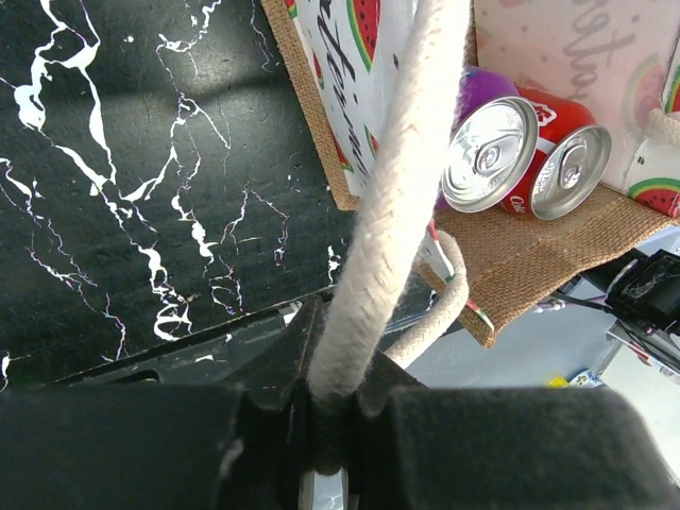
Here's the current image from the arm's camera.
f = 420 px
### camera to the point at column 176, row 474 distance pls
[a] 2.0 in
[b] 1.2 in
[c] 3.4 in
[b]

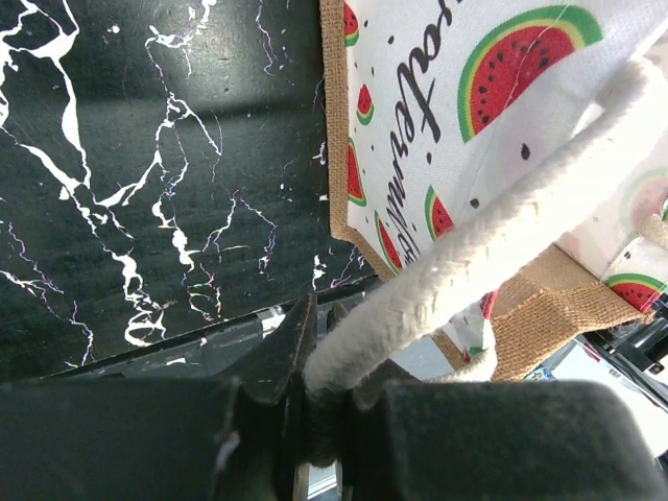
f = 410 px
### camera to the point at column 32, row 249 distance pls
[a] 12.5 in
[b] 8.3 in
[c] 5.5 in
[b]

